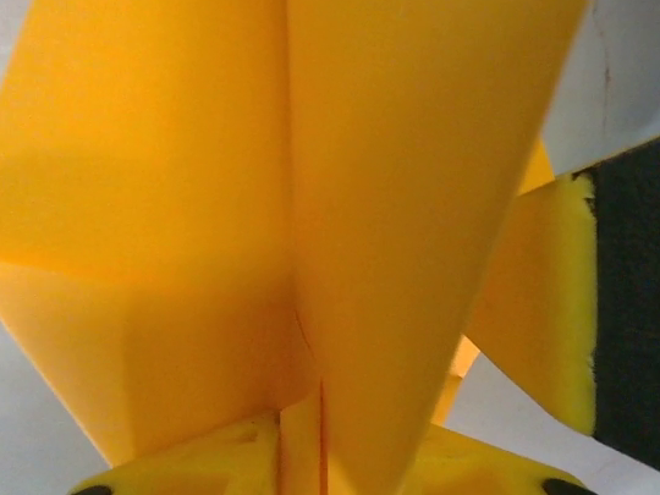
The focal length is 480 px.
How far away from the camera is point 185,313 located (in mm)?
81

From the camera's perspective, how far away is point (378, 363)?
2.42 inches

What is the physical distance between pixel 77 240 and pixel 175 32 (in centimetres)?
3.5

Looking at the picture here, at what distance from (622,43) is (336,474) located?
107mm

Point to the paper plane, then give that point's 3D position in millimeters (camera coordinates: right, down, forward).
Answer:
(171, 182), at (-26, -10, 77)

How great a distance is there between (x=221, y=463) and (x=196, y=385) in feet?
0.055

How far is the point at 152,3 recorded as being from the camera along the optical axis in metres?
0.071

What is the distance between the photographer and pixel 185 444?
0.247 feet

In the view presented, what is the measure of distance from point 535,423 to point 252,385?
0.078m

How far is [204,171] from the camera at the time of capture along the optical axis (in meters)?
0.079

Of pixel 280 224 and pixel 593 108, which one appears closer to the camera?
pixel 280 224

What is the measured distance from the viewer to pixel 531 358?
69 millimetres

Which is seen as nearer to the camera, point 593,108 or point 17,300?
point 17,300

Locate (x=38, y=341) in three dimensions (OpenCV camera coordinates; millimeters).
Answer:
(-46, 15, 74)

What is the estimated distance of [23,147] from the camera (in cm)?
6.9

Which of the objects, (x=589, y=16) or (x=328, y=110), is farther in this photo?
(x=589, y=16)

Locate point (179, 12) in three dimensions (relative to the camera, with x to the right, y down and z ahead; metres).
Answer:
(-0.023, -0.036, 0.073)

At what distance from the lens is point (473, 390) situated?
11.2 cm
